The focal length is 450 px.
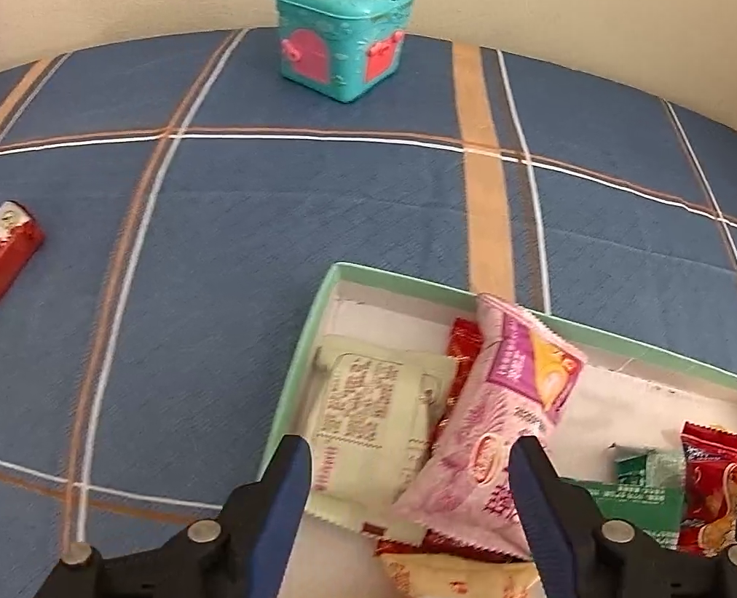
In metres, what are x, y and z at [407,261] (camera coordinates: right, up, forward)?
(0.021, 0.020, 0.241)

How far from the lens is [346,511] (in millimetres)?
164

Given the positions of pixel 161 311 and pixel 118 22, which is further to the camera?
pixel 118 22

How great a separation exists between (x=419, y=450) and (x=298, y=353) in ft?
0.209

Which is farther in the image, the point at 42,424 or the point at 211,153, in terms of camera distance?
the point at 211,153

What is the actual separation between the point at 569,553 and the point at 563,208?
0.812 ft

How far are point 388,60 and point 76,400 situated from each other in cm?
30.3

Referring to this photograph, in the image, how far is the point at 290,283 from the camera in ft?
0.754

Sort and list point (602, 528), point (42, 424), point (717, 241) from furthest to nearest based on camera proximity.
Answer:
point (717, 241) → point (42, 424) → point (602, 528)

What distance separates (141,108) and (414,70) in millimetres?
217

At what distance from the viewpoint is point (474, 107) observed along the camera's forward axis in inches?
12.23

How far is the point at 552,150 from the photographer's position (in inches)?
11.65

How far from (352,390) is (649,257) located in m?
0.223

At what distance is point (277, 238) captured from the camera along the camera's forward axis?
0.241m

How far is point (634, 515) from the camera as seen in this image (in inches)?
5.64

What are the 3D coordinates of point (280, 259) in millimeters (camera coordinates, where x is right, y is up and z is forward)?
(-47, 21, 235)

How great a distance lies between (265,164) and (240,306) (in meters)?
0.098

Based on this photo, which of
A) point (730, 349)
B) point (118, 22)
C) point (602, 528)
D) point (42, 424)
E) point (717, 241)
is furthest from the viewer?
point (118, 22)

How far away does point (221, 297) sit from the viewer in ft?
0.733

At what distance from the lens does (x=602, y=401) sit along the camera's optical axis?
21.4cm

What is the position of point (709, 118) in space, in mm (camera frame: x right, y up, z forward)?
(396, 226, 386)

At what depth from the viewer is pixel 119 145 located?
0.269m

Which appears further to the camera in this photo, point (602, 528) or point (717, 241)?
point (717, 241)
